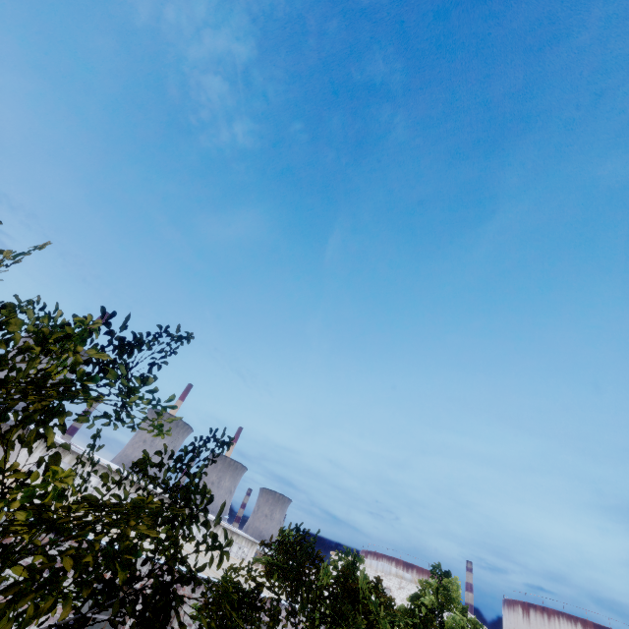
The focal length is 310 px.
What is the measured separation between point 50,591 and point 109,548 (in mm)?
435

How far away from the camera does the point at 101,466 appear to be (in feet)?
94.6

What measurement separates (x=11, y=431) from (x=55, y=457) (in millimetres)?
654

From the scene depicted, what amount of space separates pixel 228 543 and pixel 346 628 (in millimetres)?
7324

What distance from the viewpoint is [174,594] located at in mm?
3074

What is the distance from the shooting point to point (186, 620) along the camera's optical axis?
11.2 meters

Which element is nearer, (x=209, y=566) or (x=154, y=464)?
(x=209, y=566)

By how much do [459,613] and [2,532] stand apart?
4260cm

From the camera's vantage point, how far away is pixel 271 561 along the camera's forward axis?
970 centimetres

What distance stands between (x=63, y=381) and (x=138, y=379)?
1.44m

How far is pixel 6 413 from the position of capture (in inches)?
98.7

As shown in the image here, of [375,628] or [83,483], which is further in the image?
[375,628]

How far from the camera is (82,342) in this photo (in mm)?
3250

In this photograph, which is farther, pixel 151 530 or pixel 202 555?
pixel 202 555

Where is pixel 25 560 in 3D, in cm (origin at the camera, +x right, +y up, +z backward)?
(-723, -615, -785)

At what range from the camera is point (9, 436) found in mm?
2746

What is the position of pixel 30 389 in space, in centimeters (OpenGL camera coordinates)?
(-216, -57, -240)

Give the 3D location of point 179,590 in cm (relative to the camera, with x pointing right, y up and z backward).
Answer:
(-476, -970, -1107)

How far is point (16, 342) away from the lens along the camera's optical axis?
124 inches

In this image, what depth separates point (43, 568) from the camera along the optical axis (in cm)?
244

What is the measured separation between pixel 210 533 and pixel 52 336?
2630 mm

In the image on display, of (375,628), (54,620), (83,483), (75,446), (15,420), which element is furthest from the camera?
(75,446)

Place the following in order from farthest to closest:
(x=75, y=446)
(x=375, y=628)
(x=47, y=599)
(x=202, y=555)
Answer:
(x=75, y=446) → (x=202, y=555) → (x=375, y=628) → (x=47, y=599)
